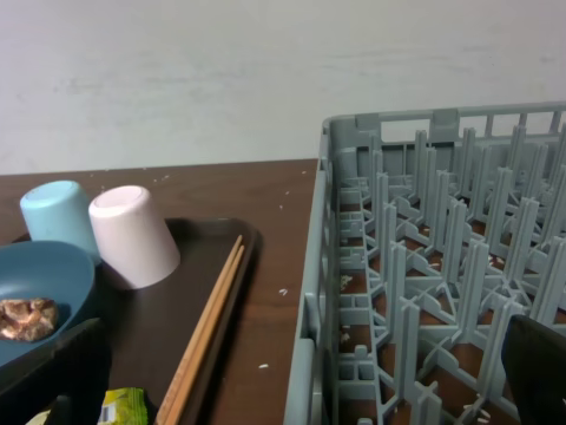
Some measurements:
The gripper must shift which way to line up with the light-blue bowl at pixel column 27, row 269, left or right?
Left.
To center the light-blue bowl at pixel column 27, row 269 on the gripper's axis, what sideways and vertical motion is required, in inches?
10.8 in to the left / 5.3 in down.
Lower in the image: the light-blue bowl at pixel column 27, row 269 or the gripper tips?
The gripper tips.
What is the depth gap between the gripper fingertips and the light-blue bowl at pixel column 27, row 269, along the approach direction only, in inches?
About 9.4 in.
